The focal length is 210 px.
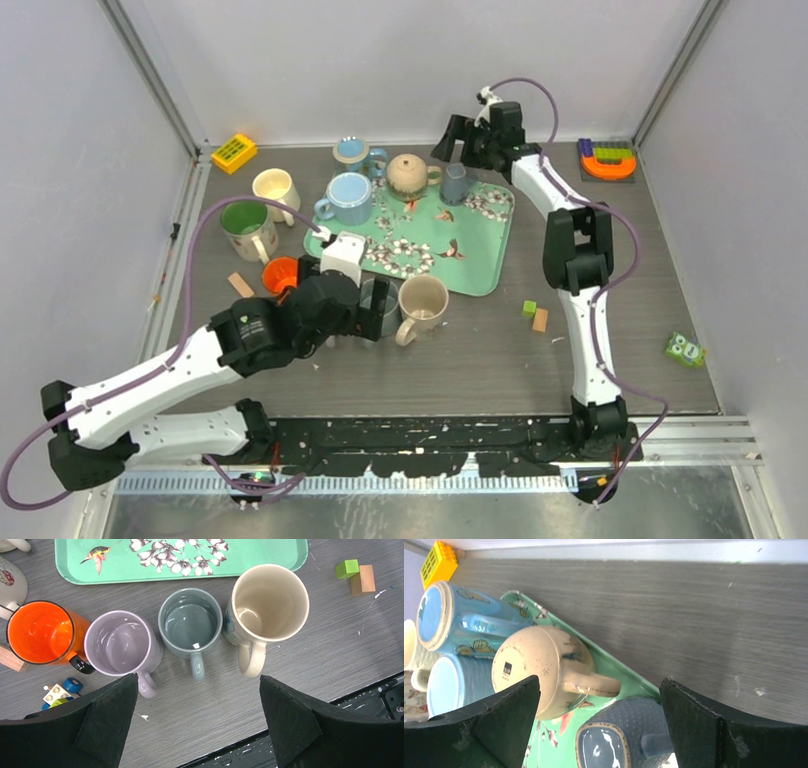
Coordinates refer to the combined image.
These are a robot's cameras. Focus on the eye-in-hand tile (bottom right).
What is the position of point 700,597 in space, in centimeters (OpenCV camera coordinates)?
(9.4, -5.7, 19.9)

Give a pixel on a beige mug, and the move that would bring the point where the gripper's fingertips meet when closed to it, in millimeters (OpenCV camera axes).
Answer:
(542,665), offset (-51, -10, 32)

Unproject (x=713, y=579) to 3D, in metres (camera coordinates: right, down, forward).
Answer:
(0.104, -0.073, 0.194)

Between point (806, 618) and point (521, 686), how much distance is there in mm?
214

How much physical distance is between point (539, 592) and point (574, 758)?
0.243 meters

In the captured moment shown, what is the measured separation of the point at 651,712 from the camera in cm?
16.0

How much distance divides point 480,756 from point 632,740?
87 mm

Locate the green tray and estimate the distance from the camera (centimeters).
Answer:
(561,744), 26.6 centimeters

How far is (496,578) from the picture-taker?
1.251 ft

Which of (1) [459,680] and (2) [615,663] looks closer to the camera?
(2) [615,663]

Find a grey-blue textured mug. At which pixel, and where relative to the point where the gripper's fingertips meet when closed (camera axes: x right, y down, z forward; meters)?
(642, 722), offset (0.031, 0.030, -0.003)

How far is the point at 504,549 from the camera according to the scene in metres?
0.377

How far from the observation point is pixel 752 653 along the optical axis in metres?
0.174

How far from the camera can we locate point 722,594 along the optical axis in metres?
0.189

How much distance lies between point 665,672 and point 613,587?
12.0 cm

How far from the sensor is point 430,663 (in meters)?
0.361

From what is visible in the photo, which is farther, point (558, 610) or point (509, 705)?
point (558, 610)

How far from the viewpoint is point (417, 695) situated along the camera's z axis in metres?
0.385

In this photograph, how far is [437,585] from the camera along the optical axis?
0.230m

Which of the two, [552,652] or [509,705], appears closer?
[509,705]
